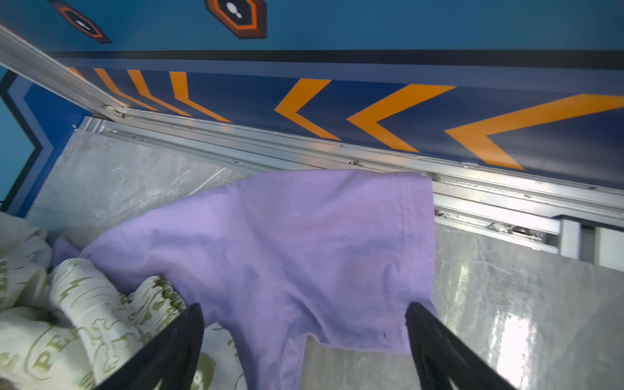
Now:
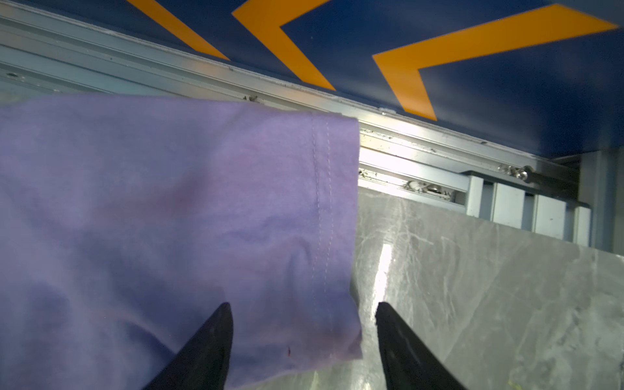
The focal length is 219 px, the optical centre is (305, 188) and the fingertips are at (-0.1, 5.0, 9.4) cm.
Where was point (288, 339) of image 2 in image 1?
[384, 325]
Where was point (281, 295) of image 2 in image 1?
[378, 293]
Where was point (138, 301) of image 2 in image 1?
[295, 281]
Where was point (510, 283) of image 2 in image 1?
[615, 325]
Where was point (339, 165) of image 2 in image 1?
[418, 207]
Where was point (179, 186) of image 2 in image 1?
[317, 218]
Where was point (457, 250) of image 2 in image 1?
[541, 283]
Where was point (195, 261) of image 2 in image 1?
[325, 263]
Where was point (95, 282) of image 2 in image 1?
[275, 267]
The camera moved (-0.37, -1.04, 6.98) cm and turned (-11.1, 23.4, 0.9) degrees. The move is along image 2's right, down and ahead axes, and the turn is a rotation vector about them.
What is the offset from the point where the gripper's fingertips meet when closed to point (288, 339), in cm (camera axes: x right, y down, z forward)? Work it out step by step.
Same point in image 1: (384, 325)
Lens distortion: small
Without the rotation = (384, 325) rotated by (11.1, -23.4, -0.9) degrees = (290, 265)
Parallax in y = 265 - 339 = -74 px
Pixels from centre = 265 - 188 = 77 px
Depth = (focal length * move down - pixels from centre * move ahead) / parallax = (219 * (-1.04) - 77 * 6.98) / (-74) = (-227.76 - 537.46) / (-74) = -765.22 / (-74) = 10.3 cm
Right of the camera: about -0.8 cm
Down from the camera: about 6.6 cm
From the fingertips = (right, down, depth) - fingertips = (-0.8, 6.6, 10.3) - (-0.1, 5.0, 9.4) = (-0.7, 1.6, 0.9) cm
If I closed now, would that point be between the fingertips? maybe
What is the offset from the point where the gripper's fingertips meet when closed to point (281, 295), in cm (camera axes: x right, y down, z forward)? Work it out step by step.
Same point in image 1: (378, 293)
Lens distortion: small
Without the rotation = (378, 293) rotated by (11.1, -23.4, -0.9) degrees = (285, 240)
Parallax in y = 240 - 295 = -55 px
Pixels from centre = 240 - 188 = 52 px
Depth = (focal length * move down - pixels from centre * move ahead) / parallax = (219 * (-1.04) - 52 * 6.98) / (-55) = (-227.76 - 362.96) / (-55) = -590.72 / (-55) = 10.7 cm
Right of the camera: about -1.1 cm
Down from the camera: about 4.9 cm
From the fingertips = (right, down, depth) - fingertips = (-1.1, 4.9, 10.7) - (-0.1, 5.0, 9.4) = (-1.0, -0.1, 1.3) cm
If I closed now, would that point be between the fingertips? maybe
